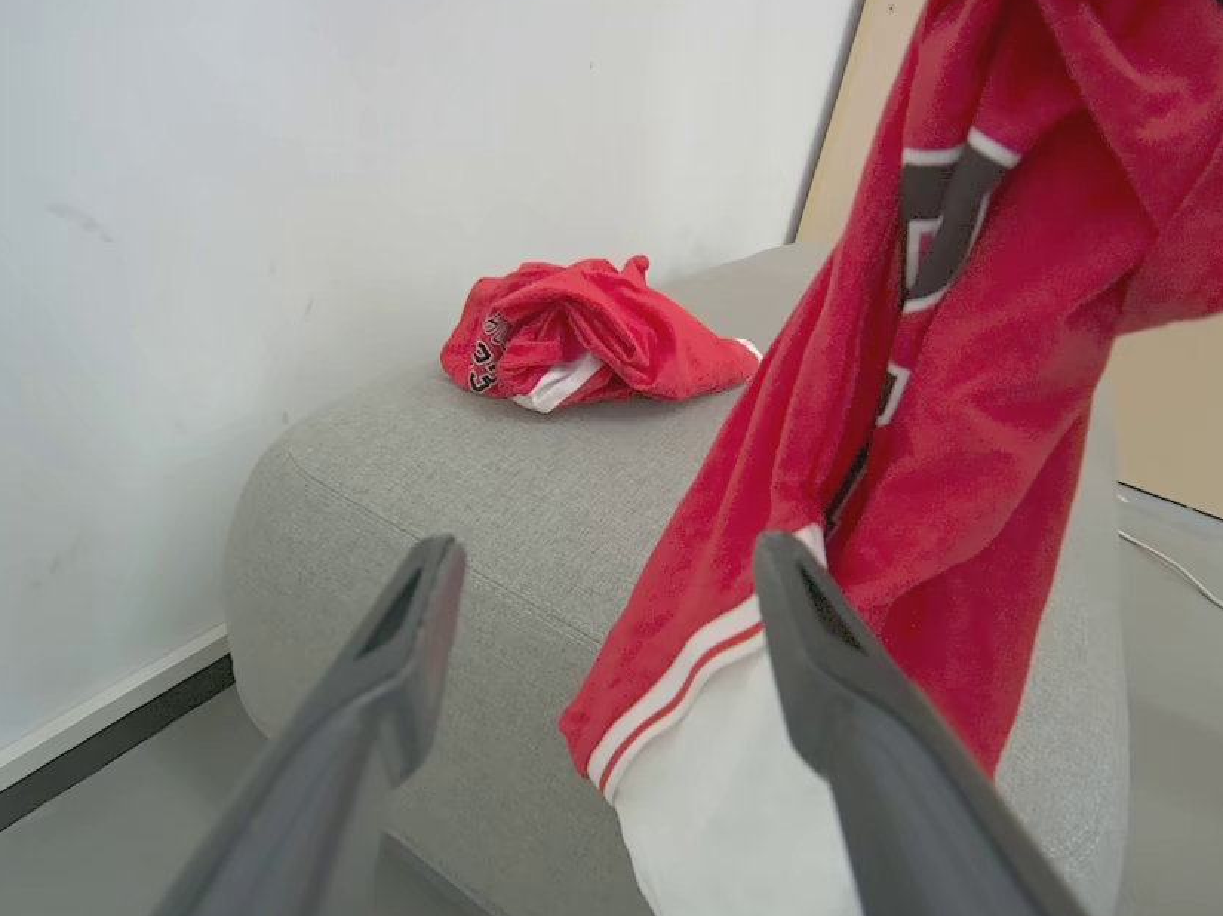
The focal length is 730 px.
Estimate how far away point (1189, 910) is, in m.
0.679
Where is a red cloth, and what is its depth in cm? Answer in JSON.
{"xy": [572, 335], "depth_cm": 47.3}
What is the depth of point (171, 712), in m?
0.646
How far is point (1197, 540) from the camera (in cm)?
136.6
